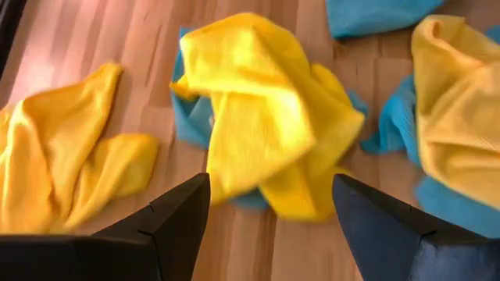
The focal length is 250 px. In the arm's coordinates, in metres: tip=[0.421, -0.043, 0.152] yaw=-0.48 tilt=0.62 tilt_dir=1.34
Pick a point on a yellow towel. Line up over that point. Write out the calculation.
Yellow towel: at (289, 121)
Going straight down, the gripper lands at: (288, 198)
Gap right in the image ≈ 0.004 m
Gap up in the image ≈ 0.062 m
Image right, in the arm's axes = (cos(yaw), sin(yaw)) = (cos(-0.48), sin(-0.48)) = (0.887, -0.462)
Image up, in the arm's axes = (-sin(yaw), cos(yaw)) = (0.462, 0.887)
Move = gap right × image right + gap up × image up = 0.004 × (0.887, -0.462) + 0.062 × (0.462, 0.887) = (0.032, 0.053) m
New position = tip + move = (0.421, -0.043) + (0.032, 0.053) = (0.453, 0.010) m
Length of the move = √(0.032² + 0.053²) = 0.062 m
Lined up to begin with (within 0.02 m)? 0.062 ≥ 0.02, so no
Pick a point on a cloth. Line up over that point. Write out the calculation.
Cloth: at (360, 18)
Going straight down, the gripper lands at: (288, 198)
Gap right in the image ≈ 0.082 m
Gap up in the image ≈ 0.183 m
Image right, in the arm's axes = (cos(yaw), sin(yaw)) = (cos(-0.48), sin(-0.48)) = (0.887, -0.462)
Image up, in the arm's axes = (-sin(yaw), cos(yaw)) = (0.462, 0.887)
Move = gap right × image right + gap up × image up = 0.082 × (0.887, -0.462) + 0.183 × (0.462, 0.887) = (0.157, 0.124) m
New position = tip + move = (0.421, -0.043) + (0.157, 0.124) = (0.578, 0.081) m
Length of the move = √(0.157² + 0.124²) = 0.200 m
Lined up to begin with (within 0.02 m)? 0.200 ≥ 0.02, so no
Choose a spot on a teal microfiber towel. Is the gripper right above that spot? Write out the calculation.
Teal microfiber towel: at (443, 203)
Going straight down, the gripper lands at: (288, 198)
Gap right in the image ≈ 0.137 m
Gap up in the image ≈ -0.005 m
Image right, in the arm's axes = (cos(yaw), sin(yaw)) = (cos(-0.48), sin(-0.48)) = (0.887, -0.462)
Image up, in the arm's axes = (-sin(yaw), cos(yaw)) = (0.462, 0.887)
Move = gap right × image right + gap up × image up = 0.137 × (0.887, -0.462) + (-0.005) × (0.462, 0.887) = (0.119, -0.068) m
New position = tip + move = (0.421, -0.043) + (0.119, -0.068) = (0.540, -0.111) m
Length of the move = √(0.119² + (-0.068)²) = 0.137 m
Lined up (within 0.02 m)? 0.137 ≥ 0.02, so no
